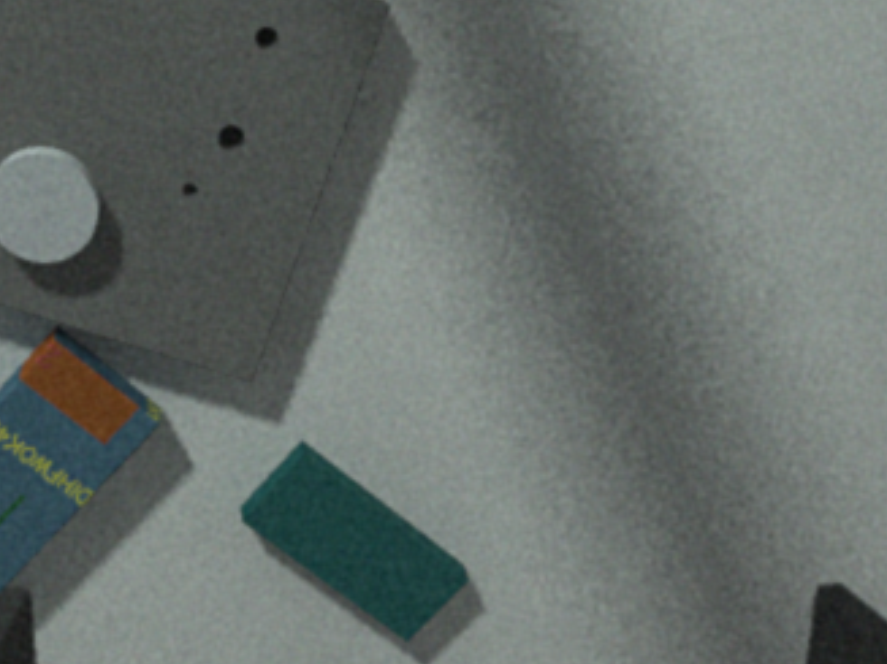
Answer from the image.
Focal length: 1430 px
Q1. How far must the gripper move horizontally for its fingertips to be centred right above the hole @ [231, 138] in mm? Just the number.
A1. 15

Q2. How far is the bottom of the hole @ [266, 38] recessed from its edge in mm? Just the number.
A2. 11

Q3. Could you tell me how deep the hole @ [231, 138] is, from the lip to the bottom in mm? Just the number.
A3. 11

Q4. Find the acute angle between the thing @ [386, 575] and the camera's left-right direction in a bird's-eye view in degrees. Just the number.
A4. 43

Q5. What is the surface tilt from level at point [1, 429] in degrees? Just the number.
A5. 1

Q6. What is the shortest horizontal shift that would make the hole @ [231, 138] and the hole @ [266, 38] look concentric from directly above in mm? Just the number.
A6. 29

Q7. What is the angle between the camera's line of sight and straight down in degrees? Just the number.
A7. 22

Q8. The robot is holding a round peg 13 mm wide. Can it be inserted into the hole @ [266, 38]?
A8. No.

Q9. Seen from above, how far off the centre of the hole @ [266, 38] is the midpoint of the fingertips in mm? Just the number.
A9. 22

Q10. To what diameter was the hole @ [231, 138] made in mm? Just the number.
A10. 8

